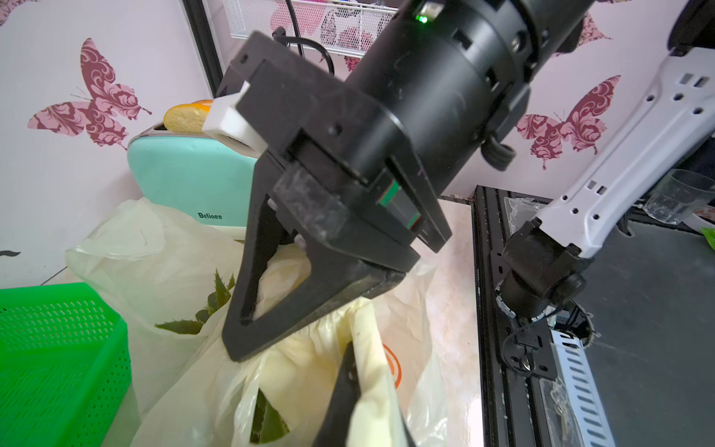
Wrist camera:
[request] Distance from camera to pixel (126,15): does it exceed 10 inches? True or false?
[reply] true
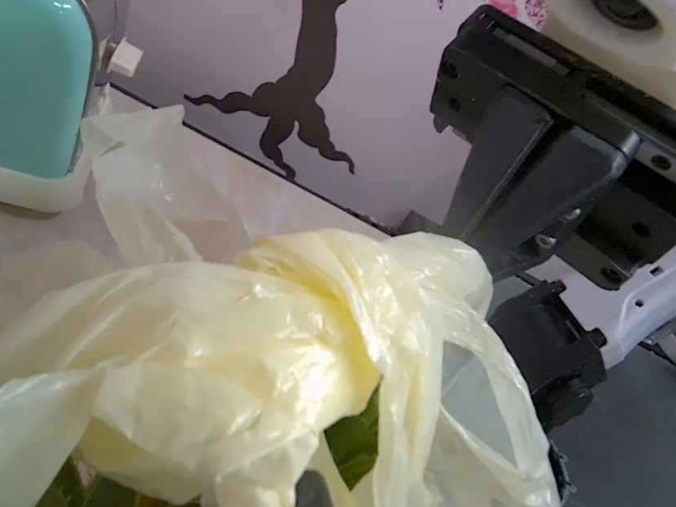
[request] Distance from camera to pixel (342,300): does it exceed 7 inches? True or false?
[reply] false
